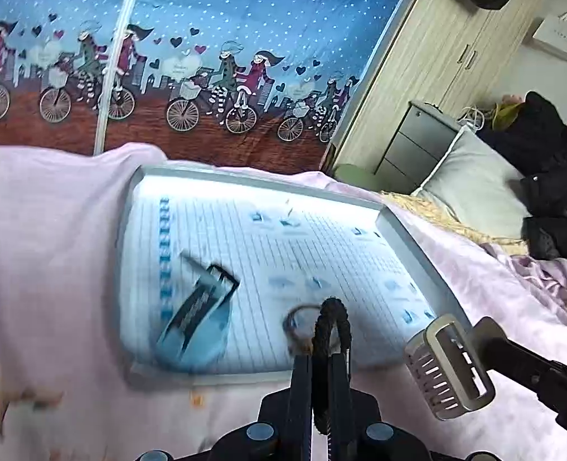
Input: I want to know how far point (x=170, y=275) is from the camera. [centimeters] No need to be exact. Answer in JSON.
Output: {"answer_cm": 29}
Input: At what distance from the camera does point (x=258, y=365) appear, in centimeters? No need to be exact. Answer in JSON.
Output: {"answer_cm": 25}
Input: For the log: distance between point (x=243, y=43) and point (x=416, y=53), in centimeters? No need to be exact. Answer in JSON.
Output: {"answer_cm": 68}
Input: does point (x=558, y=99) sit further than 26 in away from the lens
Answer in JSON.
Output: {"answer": true}
